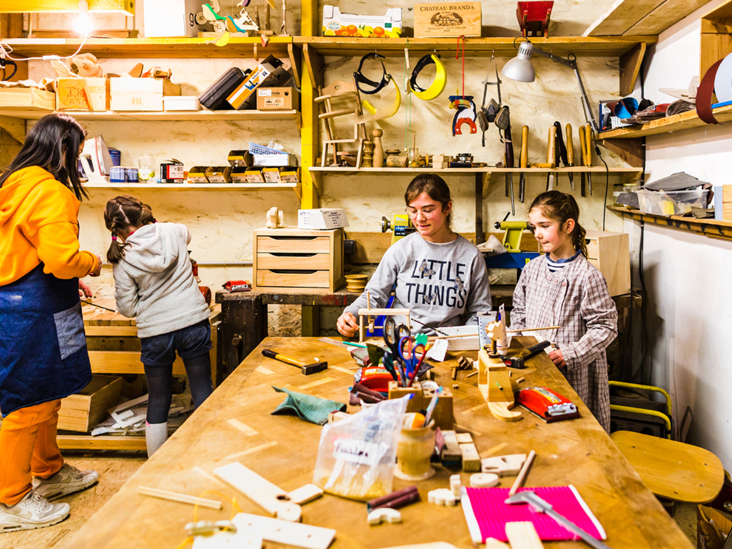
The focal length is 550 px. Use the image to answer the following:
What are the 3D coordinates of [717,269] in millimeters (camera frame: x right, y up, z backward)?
(1596, 24, -2531)

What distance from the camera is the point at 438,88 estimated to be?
3.13m

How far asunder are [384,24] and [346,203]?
3.66ft

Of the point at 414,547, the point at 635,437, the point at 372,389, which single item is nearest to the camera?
the point at 414,547

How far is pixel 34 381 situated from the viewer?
2.30 m

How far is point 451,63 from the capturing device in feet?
11.7

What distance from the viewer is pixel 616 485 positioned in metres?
1.05

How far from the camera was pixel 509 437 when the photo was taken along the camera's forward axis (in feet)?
4.09

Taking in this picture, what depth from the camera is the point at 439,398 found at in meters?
1.24

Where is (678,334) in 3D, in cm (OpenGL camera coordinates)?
(165, -32, -293)

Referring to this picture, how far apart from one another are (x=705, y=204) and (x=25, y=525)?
327cm

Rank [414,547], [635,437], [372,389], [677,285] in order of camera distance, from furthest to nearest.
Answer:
[677,285], [635,437], [372,389], [414,547]

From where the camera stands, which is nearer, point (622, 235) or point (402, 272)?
point (402, 272)

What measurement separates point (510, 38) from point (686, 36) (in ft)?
3.01

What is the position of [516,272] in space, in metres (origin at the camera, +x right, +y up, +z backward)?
(0.99, 0.01, -3.64)

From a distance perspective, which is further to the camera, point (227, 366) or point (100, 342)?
point (100, 342)

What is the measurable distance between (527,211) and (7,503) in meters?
3.22

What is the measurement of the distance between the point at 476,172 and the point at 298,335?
1.59m

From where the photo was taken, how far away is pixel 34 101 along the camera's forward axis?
10.4ft

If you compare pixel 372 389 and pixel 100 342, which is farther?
pixel 100 342

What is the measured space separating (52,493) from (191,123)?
234 centimetres

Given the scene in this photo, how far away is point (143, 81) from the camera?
3278mm

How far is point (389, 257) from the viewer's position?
2.59 metres
